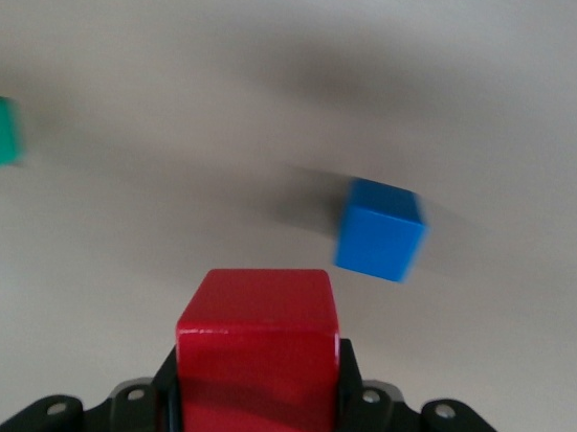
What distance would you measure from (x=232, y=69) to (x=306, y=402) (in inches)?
8.88

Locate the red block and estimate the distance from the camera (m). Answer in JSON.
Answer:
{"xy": [257, 368], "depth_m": 0.126}

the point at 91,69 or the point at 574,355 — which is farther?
the point at 574,355

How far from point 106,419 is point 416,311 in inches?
11.30

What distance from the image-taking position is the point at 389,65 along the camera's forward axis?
0.262 metres

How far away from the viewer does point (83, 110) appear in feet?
1.026

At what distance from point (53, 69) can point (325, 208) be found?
229 millimetres

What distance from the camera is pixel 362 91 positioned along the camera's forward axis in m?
0.273

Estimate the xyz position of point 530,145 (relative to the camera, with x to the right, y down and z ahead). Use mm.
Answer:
(165, -48, 271)

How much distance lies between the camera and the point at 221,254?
35.5 cm

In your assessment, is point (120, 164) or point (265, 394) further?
point (120, 164)

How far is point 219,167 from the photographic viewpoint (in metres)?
0.316

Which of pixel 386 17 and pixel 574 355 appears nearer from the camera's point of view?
pixel 386 17

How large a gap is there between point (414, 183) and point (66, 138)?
27.6 cm

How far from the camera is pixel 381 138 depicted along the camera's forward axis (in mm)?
285

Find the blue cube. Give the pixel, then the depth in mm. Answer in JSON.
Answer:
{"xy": [380, 230], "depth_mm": 267}

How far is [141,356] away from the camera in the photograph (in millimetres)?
434

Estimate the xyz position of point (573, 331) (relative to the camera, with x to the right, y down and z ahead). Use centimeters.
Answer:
(23.8, 9.6, 33.3)

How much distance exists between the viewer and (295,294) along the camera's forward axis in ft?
0.486
